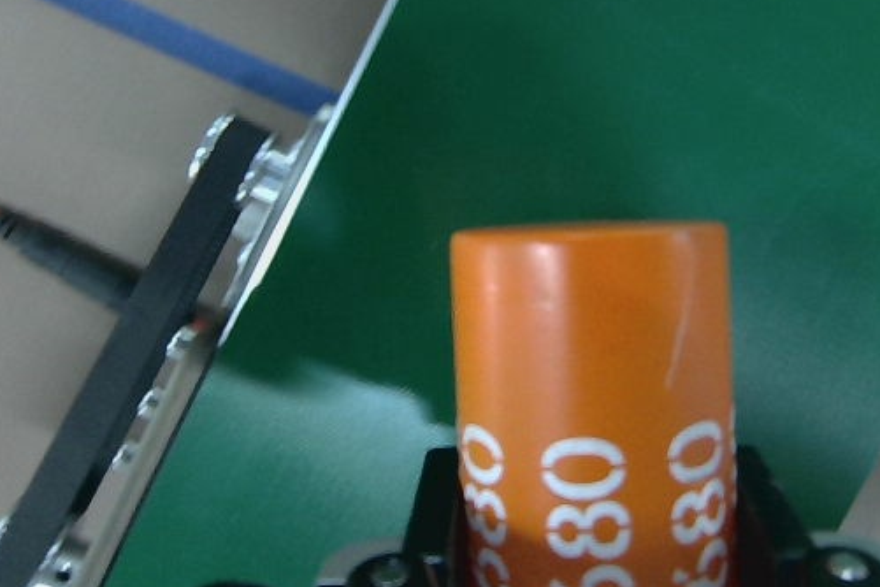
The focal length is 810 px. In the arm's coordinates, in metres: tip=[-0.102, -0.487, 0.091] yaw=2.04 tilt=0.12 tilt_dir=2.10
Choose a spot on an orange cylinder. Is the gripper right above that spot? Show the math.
Orange cylinder: at (589, 373)
Where the gripper would land: (589, 494)
Error right in the picture ≈ -0.008 m
Error up in the picture ≈ 0.038 m
Picture right, in the arm's axes = (cos(yaw), sin(yaw)) = (cos(2.04), sin(2.04)) = (-0.452, 0.892)
Picture up, in the arm's axes = (-sin(yaw), cos(yaw)) = (-0.892, -0.452)
Move = error right · picture right + error up · picture up = -0.008 · (-0.452, 0.892) + 0.038 · (-0.892, -0.452) = (-0.030, -0.024) m
Goal = tip + move = (-0.102, -0.487) + (-0.030, -0.024) = (-0.132, -0.511) m
Distance to move = √((-0.030)² + (-0.024)²) = 0.038 m
Lined up (within 0.02 m)? 0.038 ≥ 0.02, so no
